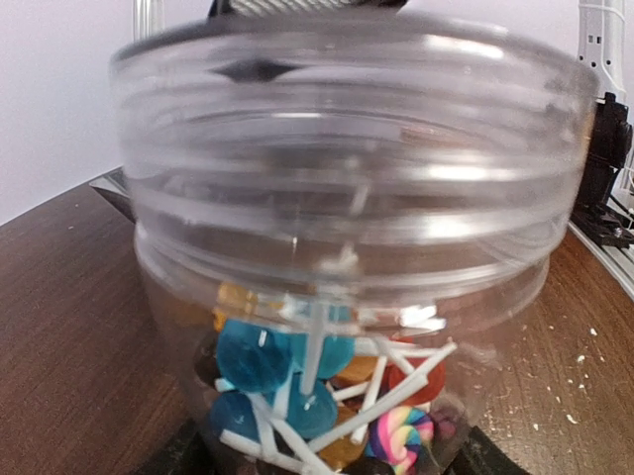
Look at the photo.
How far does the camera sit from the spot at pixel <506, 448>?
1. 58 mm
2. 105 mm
2
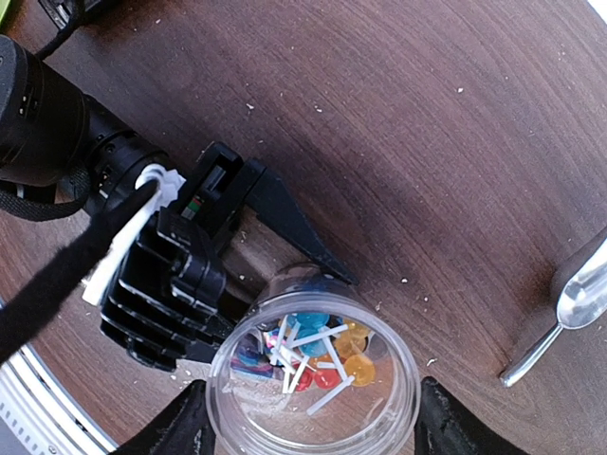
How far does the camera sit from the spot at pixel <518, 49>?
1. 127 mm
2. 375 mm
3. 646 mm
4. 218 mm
4
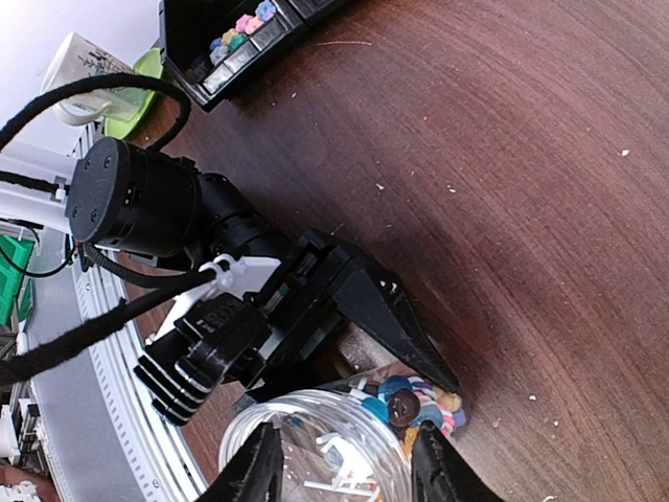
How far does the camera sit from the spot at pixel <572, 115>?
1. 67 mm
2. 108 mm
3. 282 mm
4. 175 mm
4
